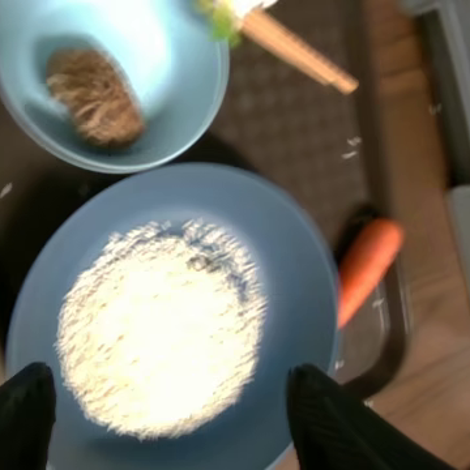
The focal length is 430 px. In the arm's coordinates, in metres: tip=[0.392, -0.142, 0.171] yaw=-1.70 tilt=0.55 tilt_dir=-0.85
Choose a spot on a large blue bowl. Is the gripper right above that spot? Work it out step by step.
Large blue bowl: pixel (152, 33)
Spot straight below the gripper: (66, 280)
Offset right in the image ~ 0.050 m
Offset up in the image ~ 0.148 m
Image right, in the arm's axes = (cos(yaw), sin(yaw)) = (cos(-1.70), sin(-1.70)) = (-0.129, -0.992)
Image up, in the arm's axes = (-sin(yaw), cos(yaw)) = (0.992, -0.129)
Move = offset right * image right + offset up * image up = 0.050 * (-0.129, -0.992) + 0.148 * (0.992, -0.129) = (0.140, -0.069) m
New position = tip + move = (0.392, -0.142) + (0.140, -0.069) = (0.532, -0.211) m
Distance to move = sqrt(0.140**2 + (-0.069)**2) = 0.156 m
Lined up (within 0.02 m)? 0.156 >= 0.02, so no
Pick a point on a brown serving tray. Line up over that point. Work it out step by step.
Brown serving tray: pixel (289, 123)
Spot straight below the gripper: (66, 280)
Offset right in the image ~ 0.160 m
Offset up in the image ~ 0.105 m
Image right, in the arm's axes = (cos(yaw), sin(yaw)) = (cos(-1.70), sin(-1.70)) = (-0.129, -0.992)
Image up, in the arm's axes = (-sin(yaw), cos(yaw)) = (0.992, -0.129)
Move = offset right * image right + offset up * image up = 0.160 * (-0.129, -0.992) + 0.105 * (0.992, -0.129) = (0.084, -0.172) m
New position = tip + move = (0.392, -0.142) + (0.084, -0.172) = (0.476, -0.314) m
Distance to move = sqrt(0.084**2 + (-0.172)**2) = 0.191 m
Already lined up (within 0.02 m)? 0.191 >= 0.02, so no
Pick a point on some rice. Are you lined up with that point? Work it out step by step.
Rice: pixel (161, 319)
Spot straight below the gripper: (66, 280)
Offset right in the image ~ 0.062 m
Offset up in the image ~ -0.030 m
Image right, in the arm's axes = (cos(yaw), sin(yaw)) = (cos(-1.70), sin(-1.70)) = (-0.129, -0.992)
Image up, in the arm's axes = (-sin(yaw), cos(yaw)) = (0.992, -0.129)
Move = offset right * image right + offset up * image up = 0.062 * (-0.129, -0.992) + (-0.030) * (0.992, -0.129) = (-0.038, -0.058) m
New position = tip + move = (0.392, -0.142) + (-0.038, -0.058) = (0.354, -0.200) m
Distance to move = sqrt((-0.038)**2 + (-0.058)**2) = 0.069 m
Lined up (within 0.02 m)? 0.069 >= 0.02, so no
